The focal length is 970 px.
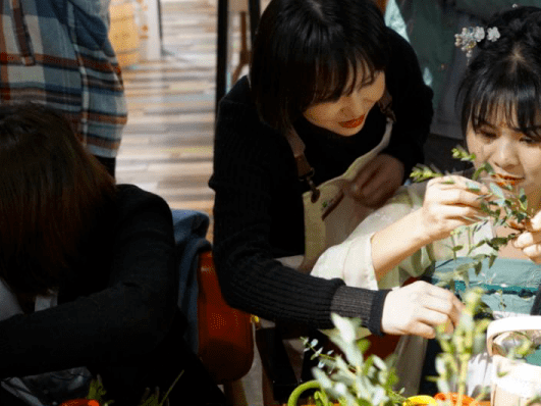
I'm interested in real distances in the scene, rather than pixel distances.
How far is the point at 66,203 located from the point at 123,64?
208 inches

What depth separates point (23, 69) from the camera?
7.31 feet

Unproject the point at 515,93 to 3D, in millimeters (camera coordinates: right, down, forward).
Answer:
(406, -182, 1596)

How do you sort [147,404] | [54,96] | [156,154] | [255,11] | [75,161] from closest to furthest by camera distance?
[147,404], [75,161], [54,96], [255,11], [156,154]

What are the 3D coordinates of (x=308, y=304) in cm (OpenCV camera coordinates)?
(6, 16, 157)

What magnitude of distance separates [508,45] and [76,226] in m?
0.79

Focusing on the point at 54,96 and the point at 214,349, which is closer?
the point at 214,349

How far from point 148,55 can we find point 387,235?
5.60 meters

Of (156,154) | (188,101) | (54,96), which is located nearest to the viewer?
(54,96)

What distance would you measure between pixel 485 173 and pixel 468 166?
17.7 inches

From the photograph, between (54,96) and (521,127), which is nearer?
(521,127)

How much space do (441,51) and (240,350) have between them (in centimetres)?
101

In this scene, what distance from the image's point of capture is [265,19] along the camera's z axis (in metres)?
1.65

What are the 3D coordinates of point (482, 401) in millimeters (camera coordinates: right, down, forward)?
(302, 283, 1381)

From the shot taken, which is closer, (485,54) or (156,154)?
(485,54)

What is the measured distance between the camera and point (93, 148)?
2334mm

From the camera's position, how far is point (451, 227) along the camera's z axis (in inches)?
57.5

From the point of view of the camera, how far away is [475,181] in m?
1.49

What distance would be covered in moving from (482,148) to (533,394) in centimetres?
57

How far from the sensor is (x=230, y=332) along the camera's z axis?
1744 mm

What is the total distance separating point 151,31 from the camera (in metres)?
6.85

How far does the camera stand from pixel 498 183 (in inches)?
61.5

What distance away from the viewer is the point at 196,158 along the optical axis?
506 centimetres
